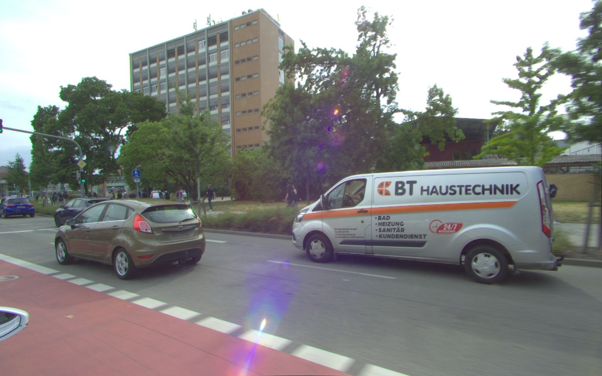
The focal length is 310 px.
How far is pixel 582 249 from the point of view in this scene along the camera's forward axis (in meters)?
7.68

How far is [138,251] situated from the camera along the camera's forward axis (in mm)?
5334

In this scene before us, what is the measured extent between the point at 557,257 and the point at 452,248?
147 centimetres

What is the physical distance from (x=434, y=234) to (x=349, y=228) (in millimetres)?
1670

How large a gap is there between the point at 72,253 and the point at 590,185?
101 feet

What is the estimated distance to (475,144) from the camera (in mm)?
46534

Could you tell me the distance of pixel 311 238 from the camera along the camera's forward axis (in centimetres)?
715

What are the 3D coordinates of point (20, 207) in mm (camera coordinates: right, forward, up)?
(-20579, 22551, -992)

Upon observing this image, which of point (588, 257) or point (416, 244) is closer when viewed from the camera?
point (416, 244)

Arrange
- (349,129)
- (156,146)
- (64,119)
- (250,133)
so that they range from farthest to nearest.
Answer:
1. (250,133)
2. (64,119)
3. (156,146)
4. (349,129)

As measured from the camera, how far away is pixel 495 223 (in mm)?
5181

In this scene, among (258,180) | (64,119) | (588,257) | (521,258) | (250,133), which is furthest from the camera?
(250,133)

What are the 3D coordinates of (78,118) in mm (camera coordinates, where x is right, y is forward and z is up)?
(-36319, 50172, 11763)

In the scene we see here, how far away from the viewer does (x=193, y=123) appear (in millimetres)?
13273

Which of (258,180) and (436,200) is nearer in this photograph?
(436,200)

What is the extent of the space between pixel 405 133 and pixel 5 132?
2393 cm

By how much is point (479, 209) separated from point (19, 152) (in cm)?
4643

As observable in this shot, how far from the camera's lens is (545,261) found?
484 centimetres

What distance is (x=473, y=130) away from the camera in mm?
44981

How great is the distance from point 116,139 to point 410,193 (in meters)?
55.1

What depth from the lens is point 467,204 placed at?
17.8 feet

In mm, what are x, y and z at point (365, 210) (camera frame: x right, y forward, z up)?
(1320, 6346, -323)

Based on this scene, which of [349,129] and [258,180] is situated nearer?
[349,129]
